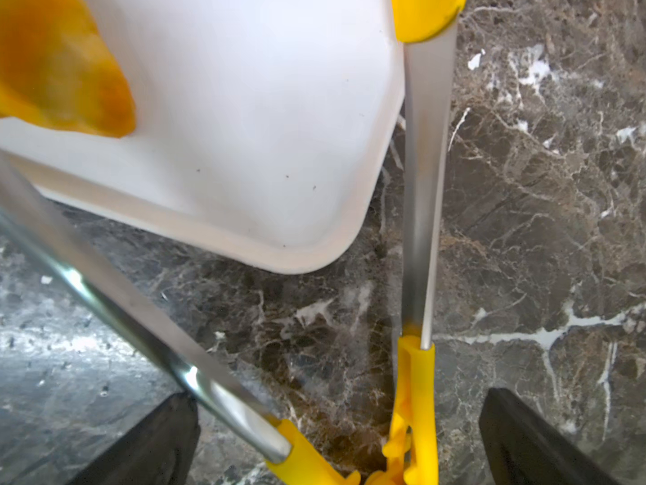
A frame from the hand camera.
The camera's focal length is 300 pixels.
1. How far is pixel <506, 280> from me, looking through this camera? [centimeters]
Somewhere near 18.4 cm.
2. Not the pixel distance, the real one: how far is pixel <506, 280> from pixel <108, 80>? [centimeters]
Around 21.8 cm, point to point.
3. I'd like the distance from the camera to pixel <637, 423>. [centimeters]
I'd say 22.5 cm.
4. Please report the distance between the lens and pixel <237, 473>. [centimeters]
15.1 cm, roughly.
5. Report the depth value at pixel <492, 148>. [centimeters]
I'd estimate 17.5 cm.
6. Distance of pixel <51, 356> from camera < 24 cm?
Yes.
